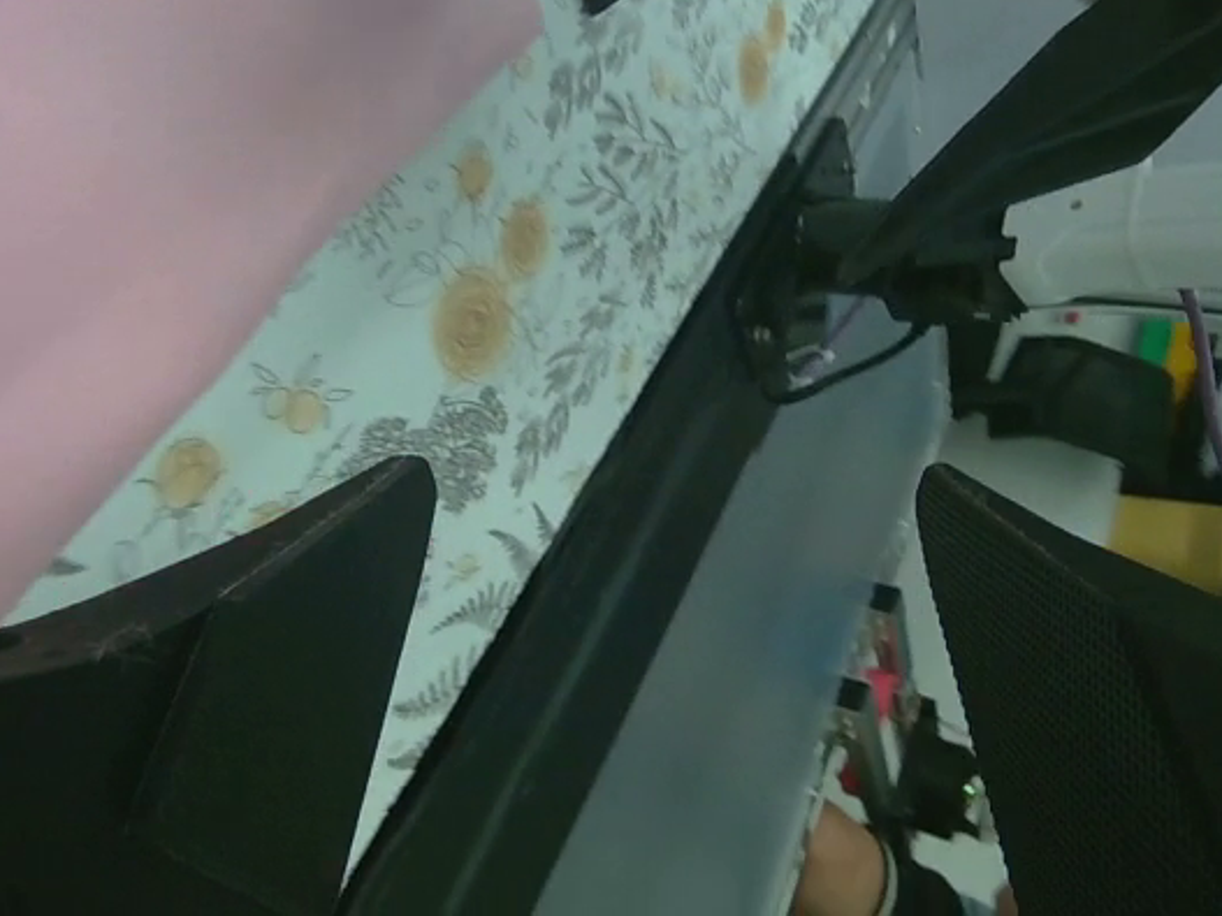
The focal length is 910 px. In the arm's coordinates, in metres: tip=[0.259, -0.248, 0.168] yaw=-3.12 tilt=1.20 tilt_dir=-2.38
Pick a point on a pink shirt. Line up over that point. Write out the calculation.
Pink shirt: at (161, 151)
Spot straight below the gripper: (117, 382)
Error right in the image ≈ 0.015 m
Error up in the image ≈ 0.055 m
Image right, in the arm's axes = (cos(yaw), sin(yaw)) = (cos(-3.12), sin(-3.12)) = (-1.000, -0.022)
Image up, in the arm's axes = (-sin(yaw), cos(yaw)) = (0.022, -1.000)
Move = error right * image right + error up * image up = 0.015 * (-1.000, -0.022) + 0.055 * (0.022, -1.000) = (-0.014, -0.055) m
Target = tip + move = (0.259, -0.248) + (-0.014, -0.055) = (0.245, -0.303) m
Length of the move = sqrt((-0.014)^2 + (-0.055)^2) = 0.057 m
Lined up to begin with (within 0.02 m)? 0.057 >= 0.02, so no
